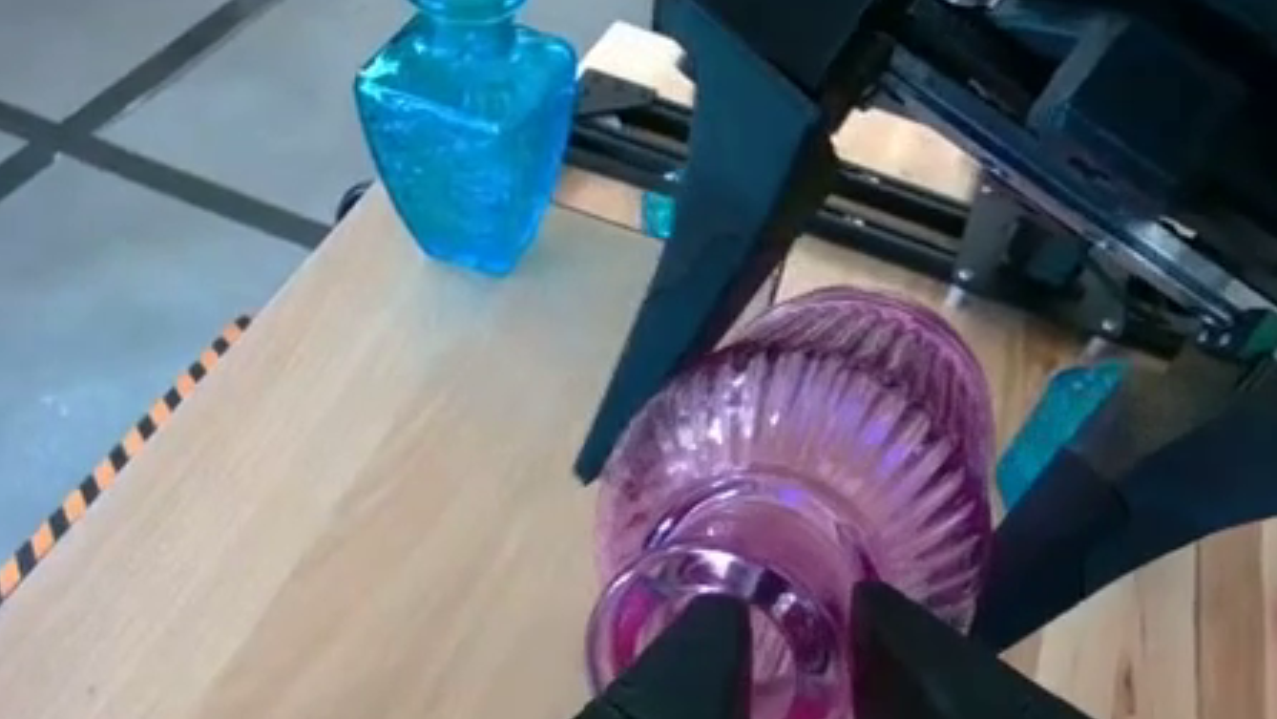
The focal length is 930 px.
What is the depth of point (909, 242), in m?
0.688
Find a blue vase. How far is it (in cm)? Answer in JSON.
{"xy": [465, 87], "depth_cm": 34.6}
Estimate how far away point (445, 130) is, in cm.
35.0
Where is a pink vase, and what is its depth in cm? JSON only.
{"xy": [794, 479], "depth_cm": 12.2}
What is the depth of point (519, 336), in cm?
40.3
